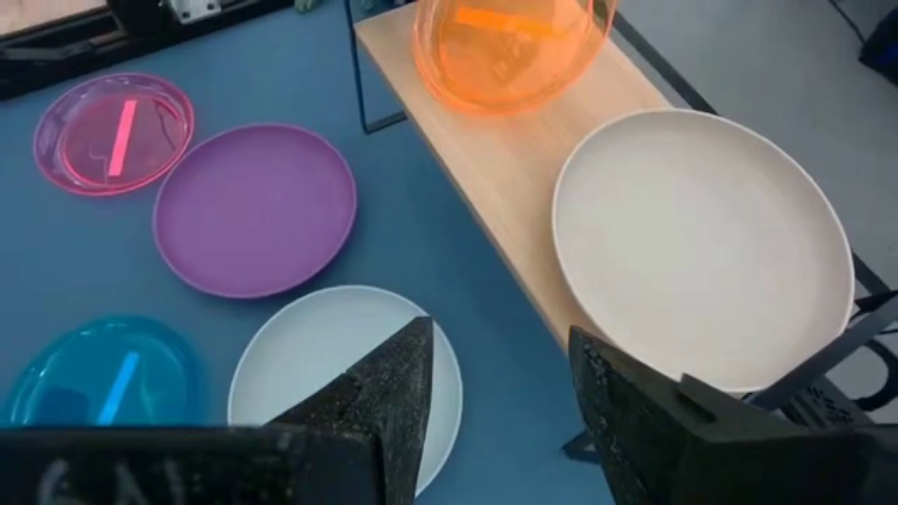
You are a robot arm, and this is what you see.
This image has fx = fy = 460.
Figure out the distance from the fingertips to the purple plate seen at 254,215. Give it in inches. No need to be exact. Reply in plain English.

From the fingertips, the distance to the purple plate seen at 254,215 comes to 16 inches.

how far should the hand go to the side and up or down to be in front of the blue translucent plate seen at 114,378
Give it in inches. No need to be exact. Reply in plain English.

The end effector points straight at the blue translucent plate seen at 114,378 after shifting 12 inches to the left and 7 inches down.

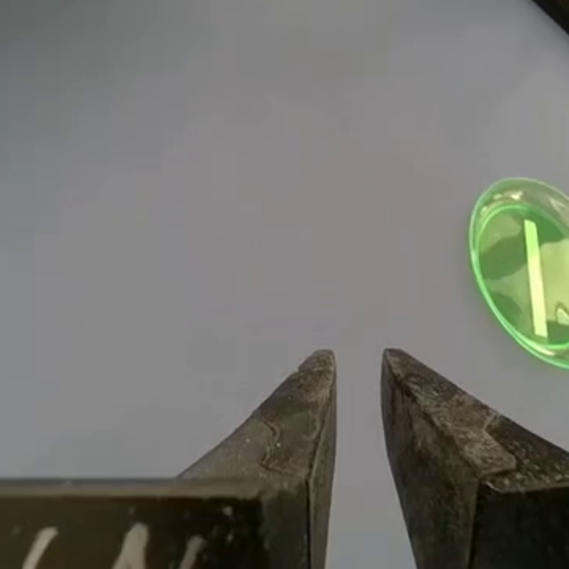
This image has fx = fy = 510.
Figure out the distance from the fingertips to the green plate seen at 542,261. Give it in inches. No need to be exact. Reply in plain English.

From the fingertips, the distance to the green plate seen at 542,261 comes to 13 inches.

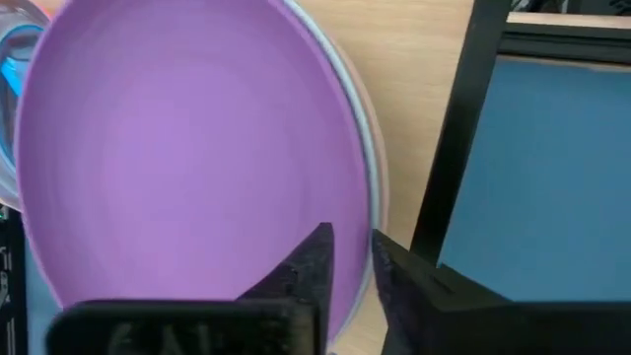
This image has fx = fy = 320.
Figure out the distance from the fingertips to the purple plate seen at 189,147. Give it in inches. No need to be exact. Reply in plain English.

From the fingertips, the distance to the purple plate seen at 189,147 comes to 4 inches.

